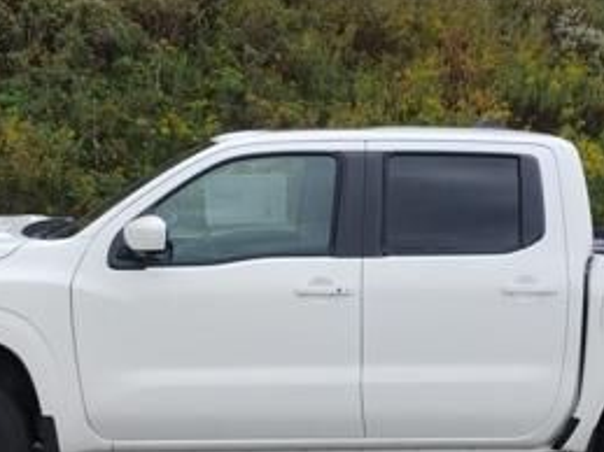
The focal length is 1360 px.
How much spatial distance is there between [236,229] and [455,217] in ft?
3.20

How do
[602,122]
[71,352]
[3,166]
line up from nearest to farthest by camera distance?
[71,352], [3,166], [602,122]

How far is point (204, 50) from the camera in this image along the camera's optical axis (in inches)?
677

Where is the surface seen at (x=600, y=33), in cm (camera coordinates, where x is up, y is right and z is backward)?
(266, 414, -1899)

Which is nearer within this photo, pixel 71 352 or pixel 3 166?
pixel 71 352

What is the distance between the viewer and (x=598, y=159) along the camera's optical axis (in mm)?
15704

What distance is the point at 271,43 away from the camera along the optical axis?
691 inches

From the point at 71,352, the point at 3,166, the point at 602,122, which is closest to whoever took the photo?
the point at 71,352

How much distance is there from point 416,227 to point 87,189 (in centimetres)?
890

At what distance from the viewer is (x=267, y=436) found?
592 cm

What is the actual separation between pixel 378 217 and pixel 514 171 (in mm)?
674

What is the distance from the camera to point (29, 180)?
1429cm

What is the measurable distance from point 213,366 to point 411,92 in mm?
11346

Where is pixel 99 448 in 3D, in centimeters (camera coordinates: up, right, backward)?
(-97, -88, -590)

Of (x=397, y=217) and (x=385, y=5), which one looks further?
(x=385, y=5)

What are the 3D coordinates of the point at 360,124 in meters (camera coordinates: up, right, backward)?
(1.19, 0.69, -16.06)

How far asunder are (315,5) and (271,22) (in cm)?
93

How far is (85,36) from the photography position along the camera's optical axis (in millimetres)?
16800

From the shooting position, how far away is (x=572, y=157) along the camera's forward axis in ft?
20.5

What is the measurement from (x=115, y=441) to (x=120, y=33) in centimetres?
1144

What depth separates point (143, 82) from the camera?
53.5 feet

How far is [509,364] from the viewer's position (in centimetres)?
595

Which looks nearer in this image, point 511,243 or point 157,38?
point 511,243
